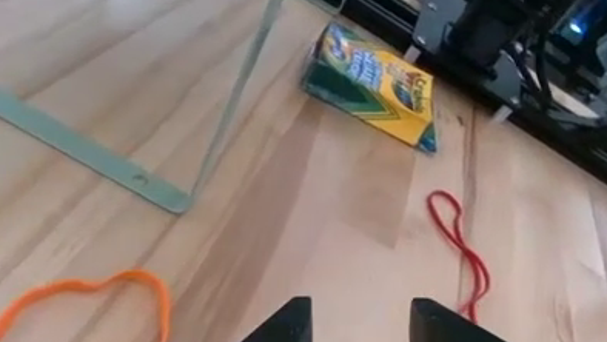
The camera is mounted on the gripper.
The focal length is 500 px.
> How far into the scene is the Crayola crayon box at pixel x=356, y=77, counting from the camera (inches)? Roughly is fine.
15 in
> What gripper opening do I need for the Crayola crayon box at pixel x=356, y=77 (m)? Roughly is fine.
0.10 m
